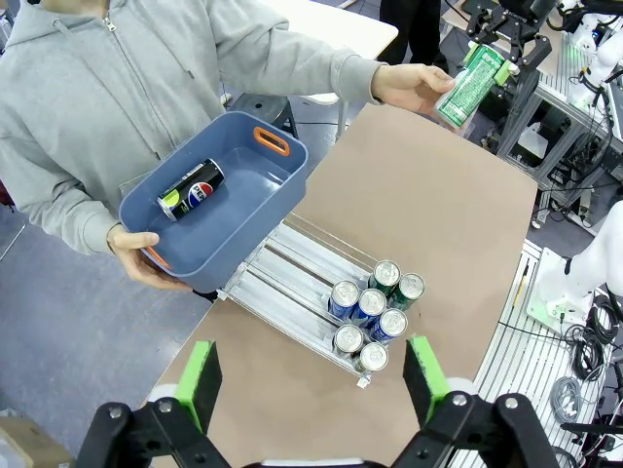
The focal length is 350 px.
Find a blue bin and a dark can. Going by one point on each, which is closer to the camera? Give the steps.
Blue bin: pixel (251, 145), depth ~ 64.0 cm
Dark can: pixel (182, 197), depth ~ 54.4 cm
Depths: 54.4 < 64.0
Closer to the camera: dark can
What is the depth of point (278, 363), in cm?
71.2
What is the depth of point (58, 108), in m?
0.404
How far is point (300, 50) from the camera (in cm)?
58.1
